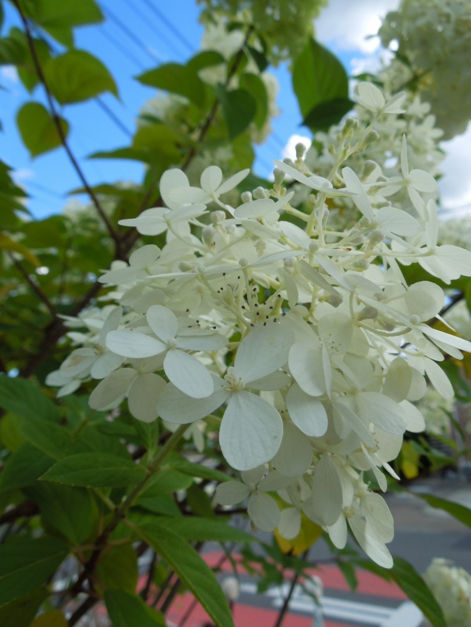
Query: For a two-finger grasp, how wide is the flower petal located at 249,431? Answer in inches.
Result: 0.7 inches
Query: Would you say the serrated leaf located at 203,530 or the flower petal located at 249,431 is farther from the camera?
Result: The serrated leaf
